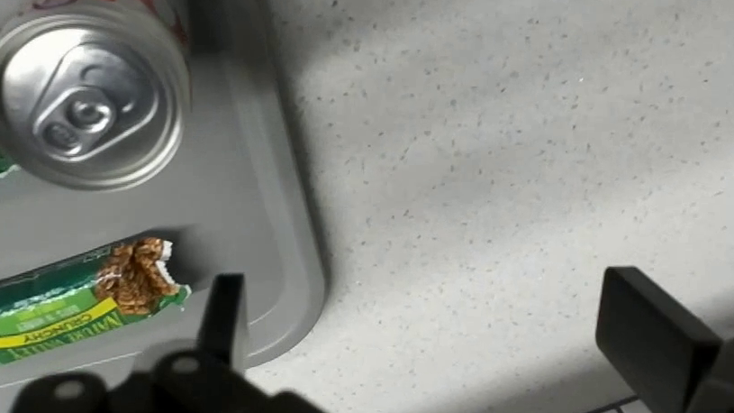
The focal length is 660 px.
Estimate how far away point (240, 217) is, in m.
0.34
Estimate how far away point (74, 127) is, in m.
0.18
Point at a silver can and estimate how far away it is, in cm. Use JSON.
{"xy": [87, 68], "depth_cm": 17.5}
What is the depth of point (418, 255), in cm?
37.6
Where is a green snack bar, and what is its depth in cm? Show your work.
Pixel: (63, 303)
Edges: (43, 267), (67, 343)
Size in pixels = √((67 − 43)² + (343 − 267)²) = 80 px
Real size ≈ 4.2 cm
Distance from the camera = focal length × real size / size in pixels = 660 × 4.2 / 80 = 34.6 cm
